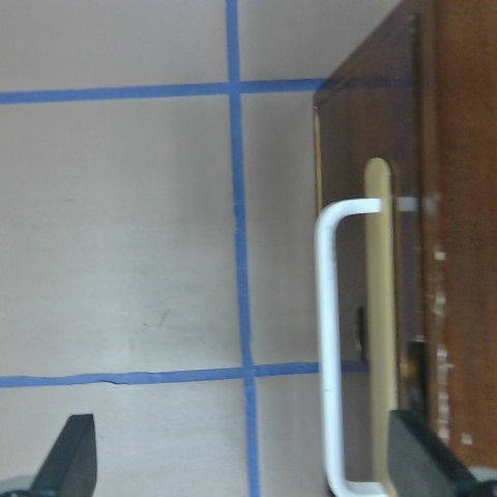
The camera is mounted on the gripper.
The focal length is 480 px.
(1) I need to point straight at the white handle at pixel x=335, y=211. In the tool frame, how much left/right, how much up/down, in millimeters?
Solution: right 62 and up 66
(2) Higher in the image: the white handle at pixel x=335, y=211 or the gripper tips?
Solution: the white handle at pixel x=335, y=211
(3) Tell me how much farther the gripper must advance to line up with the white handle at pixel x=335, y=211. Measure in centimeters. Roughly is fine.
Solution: 12
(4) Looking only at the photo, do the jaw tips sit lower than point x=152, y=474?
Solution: no
